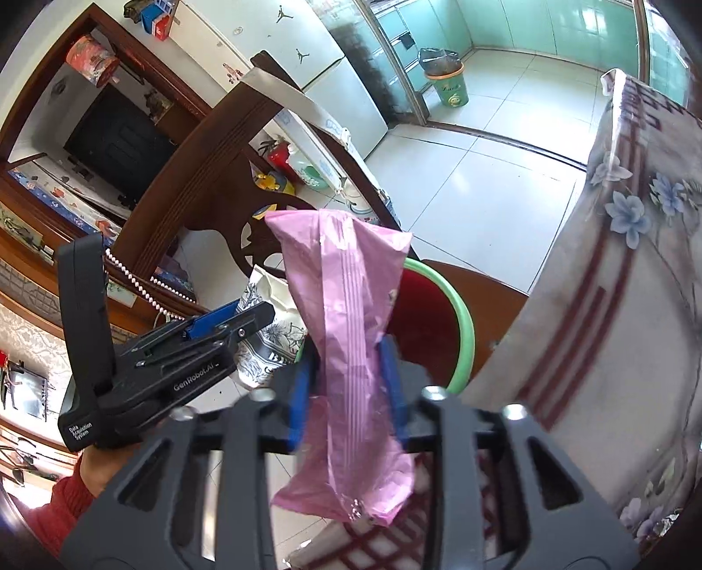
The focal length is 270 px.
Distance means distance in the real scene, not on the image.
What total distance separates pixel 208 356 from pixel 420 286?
29.5 cm

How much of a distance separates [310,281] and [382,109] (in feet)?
6.112

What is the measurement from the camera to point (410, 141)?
1455 millimetres

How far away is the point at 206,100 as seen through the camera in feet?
4.131

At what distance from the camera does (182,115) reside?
6.384 feet

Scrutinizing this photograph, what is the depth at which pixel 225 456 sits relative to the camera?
0.167ft

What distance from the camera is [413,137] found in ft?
4.793

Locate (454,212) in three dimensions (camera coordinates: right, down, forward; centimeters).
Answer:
(46.5, -27.5, 111.5)

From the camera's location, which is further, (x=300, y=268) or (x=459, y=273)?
(x=459, y=273)

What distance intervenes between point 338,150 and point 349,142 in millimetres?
22

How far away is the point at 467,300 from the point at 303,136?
44.6cm

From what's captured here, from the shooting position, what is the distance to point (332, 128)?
379 mm

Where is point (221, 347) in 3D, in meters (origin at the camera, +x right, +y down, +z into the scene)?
(-0.068, 0.038, 0.128)

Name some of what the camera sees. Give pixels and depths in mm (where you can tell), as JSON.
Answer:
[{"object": "bin", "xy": [422, 320]}, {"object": "floral cloth", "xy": [622, 281]}, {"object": "cup", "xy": [265, 349], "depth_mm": 194}, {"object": "pink plastic bag", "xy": [347, 308], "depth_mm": 100}]

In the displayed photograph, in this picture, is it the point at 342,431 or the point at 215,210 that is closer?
the point at 342,431

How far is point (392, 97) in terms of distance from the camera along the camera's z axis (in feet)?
4.714

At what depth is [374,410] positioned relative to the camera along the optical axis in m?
0.097

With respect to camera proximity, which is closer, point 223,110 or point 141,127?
point 223,110
